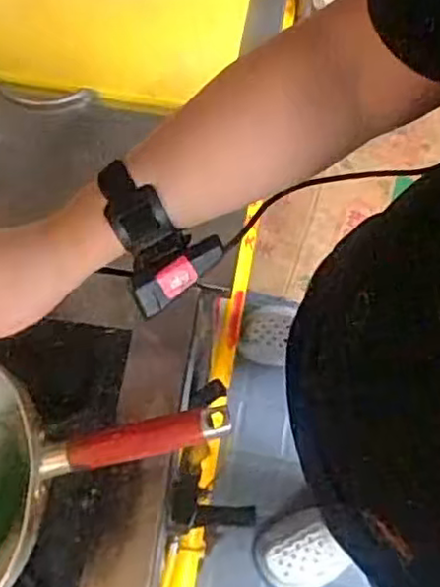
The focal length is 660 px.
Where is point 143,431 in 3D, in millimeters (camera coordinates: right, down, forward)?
(-56, 97, 540)

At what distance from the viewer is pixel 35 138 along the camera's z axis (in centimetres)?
75.0

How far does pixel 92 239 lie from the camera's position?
44.4cm

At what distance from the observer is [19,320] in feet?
1.469

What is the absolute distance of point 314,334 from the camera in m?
0.612

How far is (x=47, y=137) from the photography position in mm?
748

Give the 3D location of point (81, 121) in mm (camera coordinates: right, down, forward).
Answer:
(-159, -200, 743)

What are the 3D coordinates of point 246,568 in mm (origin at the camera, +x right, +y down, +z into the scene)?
(54, 474, 1334)

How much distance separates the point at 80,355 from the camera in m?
0.652

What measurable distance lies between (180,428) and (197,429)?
0.013 m

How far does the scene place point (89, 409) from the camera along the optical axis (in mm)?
647

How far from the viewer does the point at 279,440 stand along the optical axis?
1.374 metres

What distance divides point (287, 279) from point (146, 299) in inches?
40.17

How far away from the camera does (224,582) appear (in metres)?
1.327
